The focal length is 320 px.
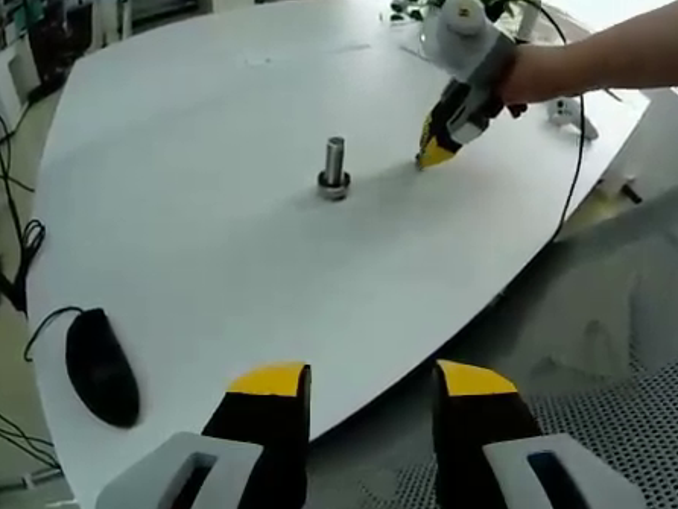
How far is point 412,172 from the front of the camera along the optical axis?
381 mm

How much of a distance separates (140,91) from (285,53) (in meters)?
0.314

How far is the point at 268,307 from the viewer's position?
0.891 ft

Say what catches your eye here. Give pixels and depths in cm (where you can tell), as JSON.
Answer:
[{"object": "white table", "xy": [209, 219], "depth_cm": 32.0}, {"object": "white mesh chair", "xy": [666, 388]}, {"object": "threaded steel stud", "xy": [333, 164], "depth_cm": 31.3}, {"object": "black mouse", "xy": [101, 368]}, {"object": "cable", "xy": [581, 149]}]

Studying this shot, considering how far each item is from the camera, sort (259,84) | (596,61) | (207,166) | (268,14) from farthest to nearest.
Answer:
(268,14), (259,84), (207,166), (596,61)

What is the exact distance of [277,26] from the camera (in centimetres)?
70.6

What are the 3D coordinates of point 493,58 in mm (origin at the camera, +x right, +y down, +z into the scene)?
(129, -165, 213)

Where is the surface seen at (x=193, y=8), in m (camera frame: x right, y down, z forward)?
(-2.399, -3.717, 3.540)

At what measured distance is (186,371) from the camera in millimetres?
232

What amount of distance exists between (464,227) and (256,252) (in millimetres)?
222

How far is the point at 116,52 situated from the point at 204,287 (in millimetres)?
894

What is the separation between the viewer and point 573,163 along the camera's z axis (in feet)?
1.443

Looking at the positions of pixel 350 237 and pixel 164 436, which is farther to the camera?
pixel 350 237

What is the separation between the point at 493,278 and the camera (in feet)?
0.983

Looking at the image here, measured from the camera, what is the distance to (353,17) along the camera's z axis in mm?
796

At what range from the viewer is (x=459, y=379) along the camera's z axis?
0.092 m

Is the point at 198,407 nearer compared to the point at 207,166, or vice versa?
the point at 198,407

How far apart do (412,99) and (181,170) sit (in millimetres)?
385
